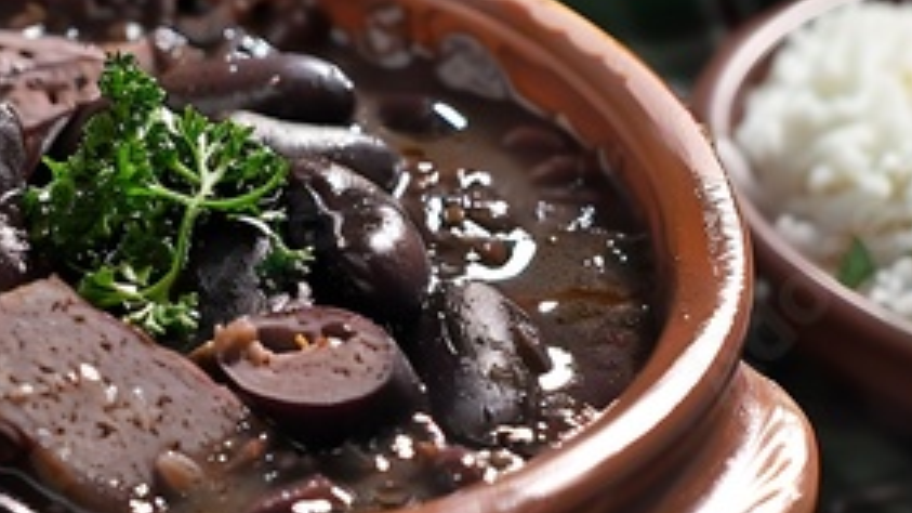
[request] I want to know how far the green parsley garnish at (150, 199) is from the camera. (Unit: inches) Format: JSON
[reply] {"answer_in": 18.5}
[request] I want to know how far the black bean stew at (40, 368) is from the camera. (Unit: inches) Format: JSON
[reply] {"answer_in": 17.4}
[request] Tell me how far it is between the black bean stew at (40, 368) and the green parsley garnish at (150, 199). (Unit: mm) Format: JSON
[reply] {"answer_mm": 38}
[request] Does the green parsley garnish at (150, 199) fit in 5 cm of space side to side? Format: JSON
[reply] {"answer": true}
